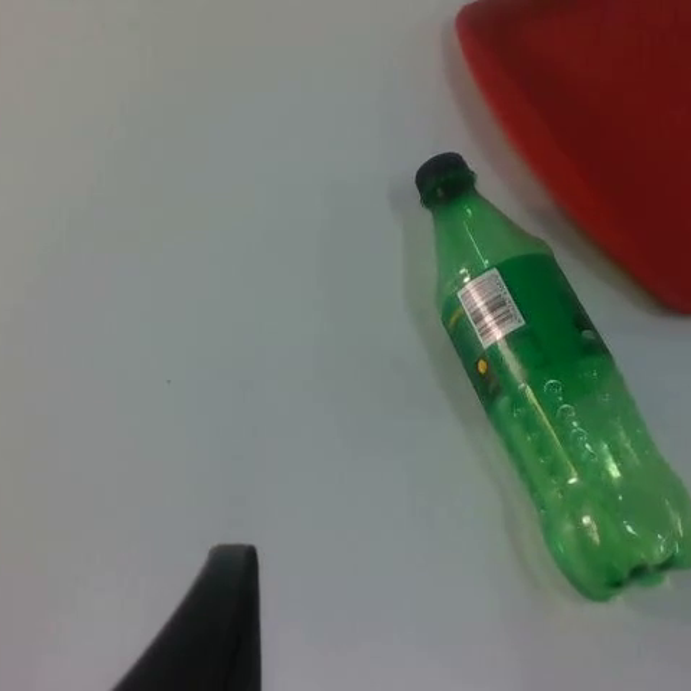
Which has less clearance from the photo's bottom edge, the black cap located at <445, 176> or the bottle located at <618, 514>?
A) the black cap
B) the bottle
B
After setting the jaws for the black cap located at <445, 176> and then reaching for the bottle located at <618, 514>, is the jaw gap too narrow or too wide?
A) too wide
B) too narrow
B
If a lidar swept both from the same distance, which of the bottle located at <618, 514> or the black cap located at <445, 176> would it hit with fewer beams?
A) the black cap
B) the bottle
A
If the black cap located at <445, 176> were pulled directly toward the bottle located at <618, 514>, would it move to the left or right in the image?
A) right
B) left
A
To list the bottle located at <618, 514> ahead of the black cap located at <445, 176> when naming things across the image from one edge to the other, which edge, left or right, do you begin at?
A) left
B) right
B
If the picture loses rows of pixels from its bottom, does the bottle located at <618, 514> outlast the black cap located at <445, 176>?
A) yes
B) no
B
